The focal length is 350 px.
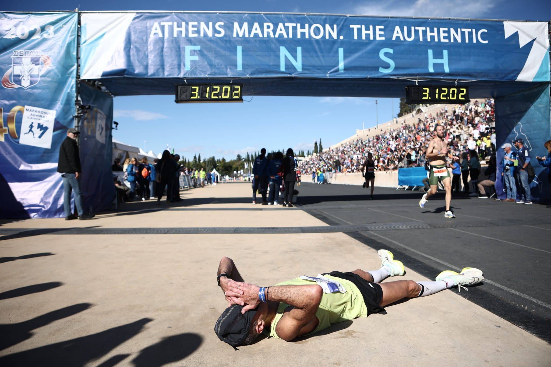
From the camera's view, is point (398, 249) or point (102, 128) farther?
point (102, 128)

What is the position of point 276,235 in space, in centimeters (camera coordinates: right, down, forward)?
(3, 89, 603)

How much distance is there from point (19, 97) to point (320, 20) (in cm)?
817

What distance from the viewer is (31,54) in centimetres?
890

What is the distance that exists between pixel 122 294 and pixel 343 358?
81.7 inches

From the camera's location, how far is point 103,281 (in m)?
3.50

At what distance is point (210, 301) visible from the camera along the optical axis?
2.93m

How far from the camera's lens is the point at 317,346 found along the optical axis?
2.20 metres

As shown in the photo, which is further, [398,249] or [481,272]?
[398,249]

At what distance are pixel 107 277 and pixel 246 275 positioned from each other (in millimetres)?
1454

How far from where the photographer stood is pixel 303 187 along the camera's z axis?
30828mm

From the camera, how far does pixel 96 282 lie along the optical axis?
3447 mm

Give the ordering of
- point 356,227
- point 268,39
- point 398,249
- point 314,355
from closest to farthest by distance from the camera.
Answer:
1. point 314,355
2. point 398,249
3. point 356,227
4. point 268,39

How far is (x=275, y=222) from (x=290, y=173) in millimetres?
3568

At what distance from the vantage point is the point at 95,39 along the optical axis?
9266mm

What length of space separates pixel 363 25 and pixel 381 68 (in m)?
1.32

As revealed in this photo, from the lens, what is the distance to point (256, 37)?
973 centimetres

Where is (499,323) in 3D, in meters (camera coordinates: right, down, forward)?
(1.55, 0.97, 2.43)

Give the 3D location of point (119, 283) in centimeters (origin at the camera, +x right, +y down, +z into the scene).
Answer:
(-153, 98, 342)

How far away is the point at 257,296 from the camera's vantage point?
2184 millimetres

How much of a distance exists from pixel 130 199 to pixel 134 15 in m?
8.63

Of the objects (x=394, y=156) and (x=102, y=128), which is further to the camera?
(x=394, y=156)

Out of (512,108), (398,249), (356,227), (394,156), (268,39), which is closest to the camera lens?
(398,249)
